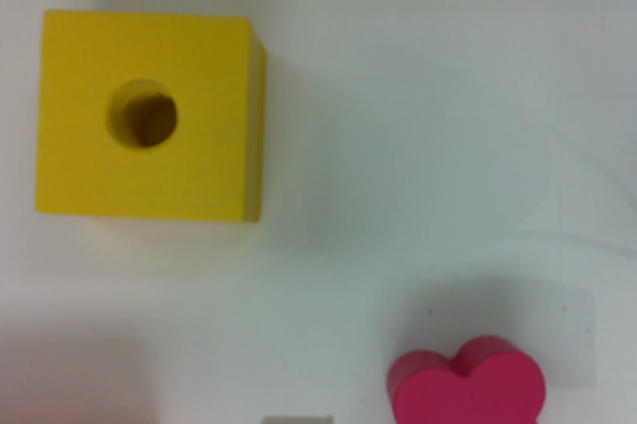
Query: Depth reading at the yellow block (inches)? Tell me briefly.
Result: The yellow block is at a depth of 7.6 in.
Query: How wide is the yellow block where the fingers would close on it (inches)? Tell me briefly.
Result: The yellow block is approximately 2.1 in in width.
